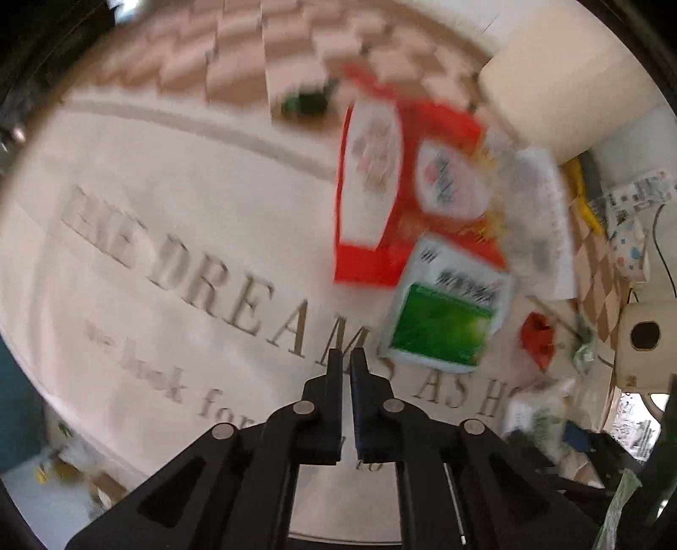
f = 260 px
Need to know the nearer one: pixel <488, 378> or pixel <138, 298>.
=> pixel <138, 298>
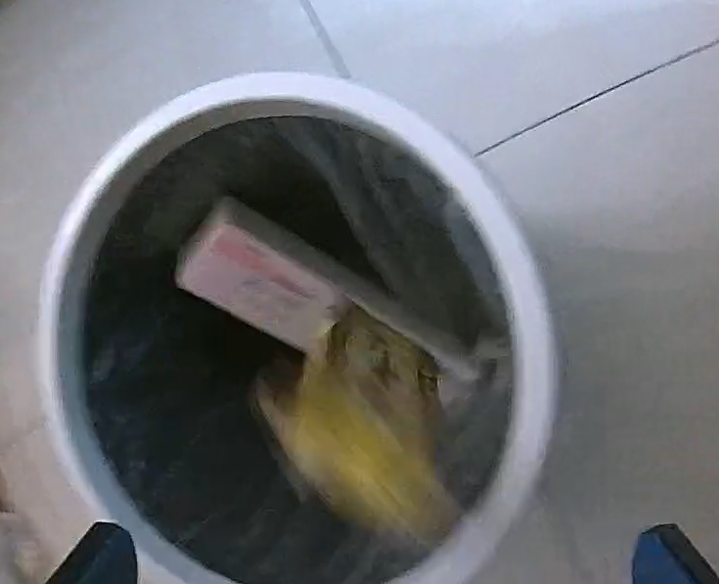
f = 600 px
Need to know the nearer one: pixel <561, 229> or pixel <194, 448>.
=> pixel <194, 448>
